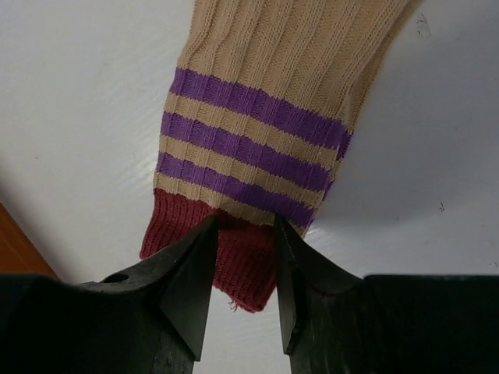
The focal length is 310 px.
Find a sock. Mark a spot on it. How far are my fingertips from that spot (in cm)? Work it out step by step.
Where the fingertips would meet: at (244, 223), depth ≈ 14.9 cm
Sock: at (274, 74), depth ≈ 11.8 cm
Ahead = object depth - fingertip depth = 11.8 - 14.9 = -3.1 cm
Right of the fingertips ≈ 1.3 cm
Down from the fingertips ≈ -6.1 cm
Total distance = √(ahead² + right² + down²) = √((-3.1)² + 1.3² + (-6.1)²) = 7.0 cm
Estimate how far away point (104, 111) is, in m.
0.15
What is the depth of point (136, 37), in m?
0.13
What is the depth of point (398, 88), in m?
0.12
